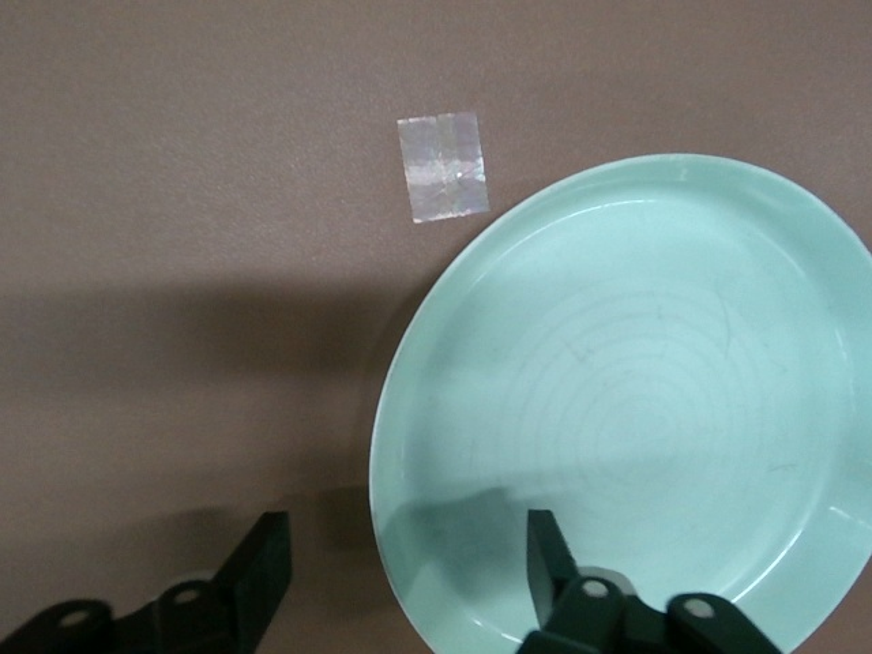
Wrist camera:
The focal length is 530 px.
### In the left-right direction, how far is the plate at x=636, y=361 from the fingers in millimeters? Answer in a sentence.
The side offset from the fingertips to the plate at x=636, y=361 works out to 74 mm to the right.

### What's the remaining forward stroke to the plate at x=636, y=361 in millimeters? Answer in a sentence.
Measured along the approach axis, the fingertips are short of the plate at x=636, y=361 by 11 mm.

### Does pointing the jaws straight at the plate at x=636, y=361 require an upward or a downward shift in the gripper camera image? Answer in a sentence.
Seen from the hand camera, aiming at the plate at x=636, y=361 calls for a shift up.

